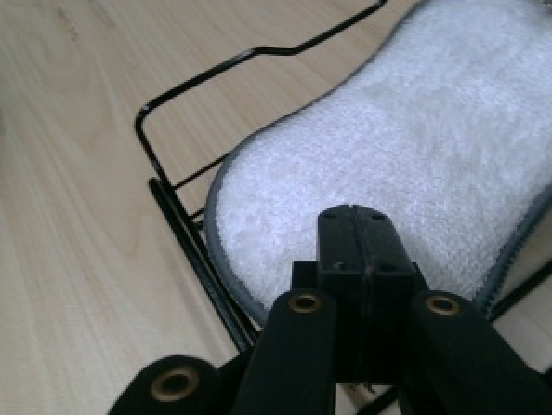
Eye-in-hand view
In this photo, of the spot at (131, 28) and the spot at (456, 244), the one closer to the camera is the spot at (456, 244).
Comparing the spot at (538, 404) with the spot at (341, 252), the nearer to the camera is the spot at (538, 404).
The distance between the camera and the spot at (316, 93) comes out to 220 mm.
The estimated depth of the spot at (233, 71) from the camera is 243 mm.
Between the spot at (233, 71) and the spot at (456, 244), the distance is 185 mm.
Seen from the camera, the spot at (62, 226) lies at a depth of 209 mm.
